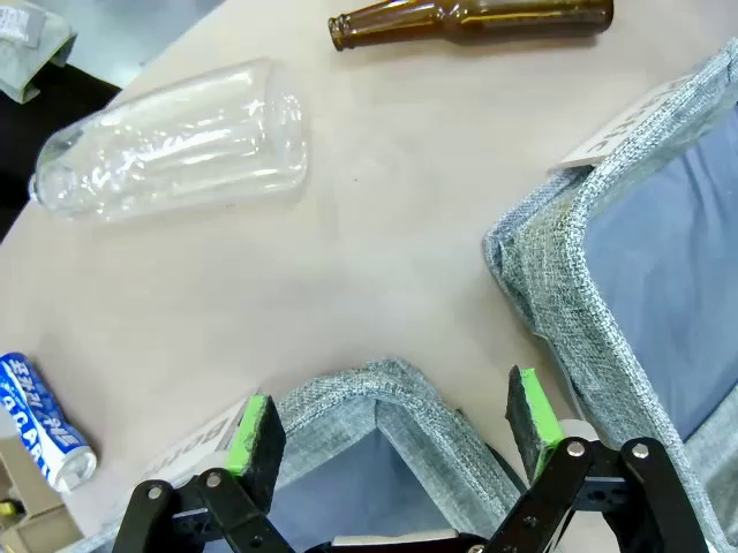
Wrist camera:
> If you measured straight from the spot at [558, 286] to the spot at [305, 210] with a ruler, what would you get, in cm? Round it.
17 centimetres
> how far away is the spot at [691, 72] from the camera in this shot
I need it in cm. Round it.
23 centimetres
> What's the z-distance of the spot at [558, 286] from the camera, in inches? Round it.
6 inches
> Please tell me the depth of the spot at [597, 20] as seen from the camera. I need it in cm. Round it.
21 centimetres
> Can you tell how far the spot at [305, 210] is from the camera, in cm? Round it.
27 centimetres
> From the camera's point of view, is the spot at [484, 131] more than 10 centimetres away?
Yes
